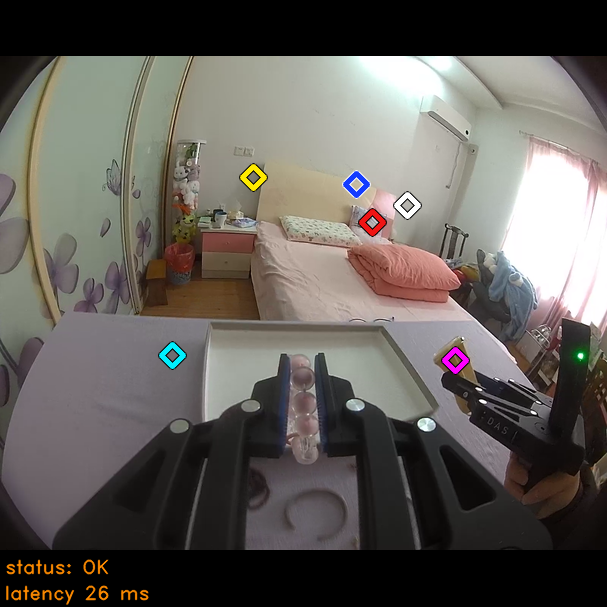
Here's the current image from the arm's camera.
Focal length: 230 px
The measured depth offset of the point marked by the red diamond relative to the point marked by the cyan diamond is 189.9 cm.
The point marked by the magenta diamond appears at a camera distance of 19.5 cm.
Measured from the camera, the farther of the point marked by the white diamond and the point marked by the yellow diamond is the point marked by the white diamond.
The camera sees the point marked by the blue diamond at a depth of 210.1 cm.
